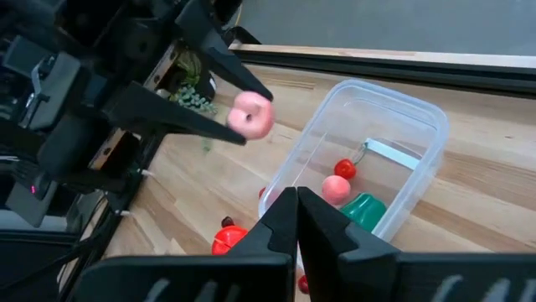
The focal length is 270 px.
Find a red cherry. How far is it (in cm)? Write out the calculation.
Position in the image: (345, 170)
Edge pixels: (336, 164), (356, 172)
Size in the image = √((356 − 336)² + (172 − 164)²) = 22 px
Physical size ≈ 2.5 cm
Depth = focal length × physical size / size in the image = 270 × 2.5 / 22 = 30.7 cm
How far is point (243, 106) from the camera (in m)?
0.17
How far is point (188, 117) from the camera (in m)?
0.17
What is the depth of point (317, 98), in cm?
40.6
